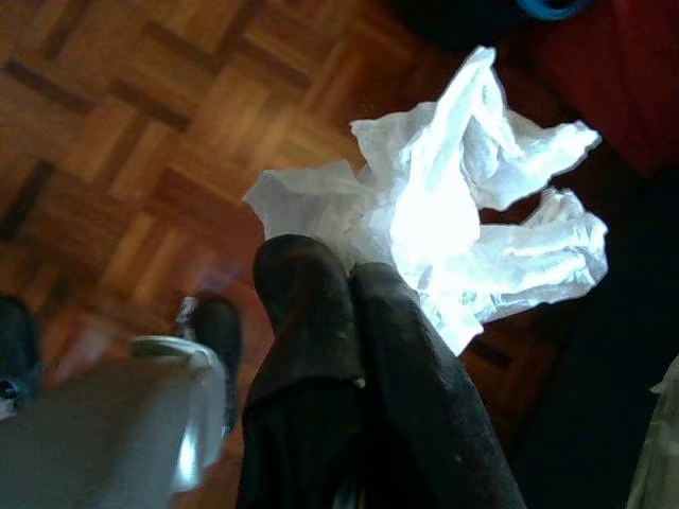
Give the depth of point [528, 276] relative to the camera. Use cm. About 12.6 centimeters.
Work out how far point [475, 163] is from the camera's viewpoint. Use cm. About 13.3 centimeters.
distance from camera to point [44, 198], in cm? About 61.5 centimeters.
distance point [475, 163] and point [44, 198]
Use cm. About 67.3 centimeters.
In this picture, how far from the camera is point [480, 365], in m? About 0.739 meters.
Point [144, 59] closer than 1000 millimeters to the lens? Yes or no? Yes.
